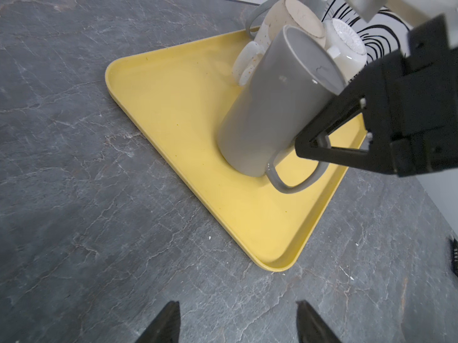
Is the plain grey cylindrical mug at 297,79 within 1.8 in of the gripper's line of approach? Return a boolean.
false
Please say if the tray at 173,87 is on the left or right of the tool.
left
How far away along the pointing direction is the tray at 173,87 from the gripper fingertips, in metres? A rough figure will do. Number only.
0.21
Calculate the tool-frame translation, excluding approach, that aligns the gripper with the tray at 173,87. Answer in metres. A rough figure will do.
0.07 to the left, 0.08 up
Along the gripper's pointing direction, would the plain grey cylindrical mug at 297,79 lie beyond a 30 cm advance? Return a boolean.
false
